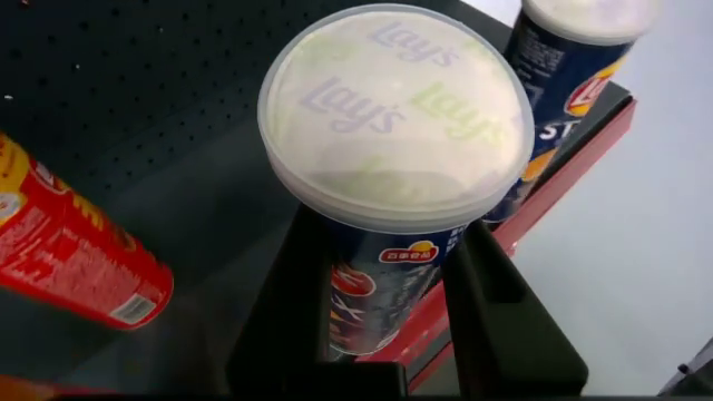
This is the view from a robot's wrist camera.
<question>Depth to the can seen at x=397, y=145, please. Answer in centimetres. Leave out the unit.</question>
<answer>7.9</answer>
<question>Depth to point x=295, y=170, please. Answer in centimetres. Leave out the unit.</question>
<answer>7.9</answer>
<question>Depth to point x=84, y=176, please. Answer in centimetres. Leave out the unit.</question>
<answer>37.2</answer>
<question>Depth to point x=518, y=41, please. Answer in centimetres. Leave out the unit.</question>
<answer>22.7</answer>
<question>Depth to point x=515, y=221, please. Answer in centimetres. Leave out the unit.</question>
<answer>37.1</answer>
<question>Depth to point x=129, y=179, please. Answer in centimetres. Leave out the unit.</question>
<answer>40.5</answer>
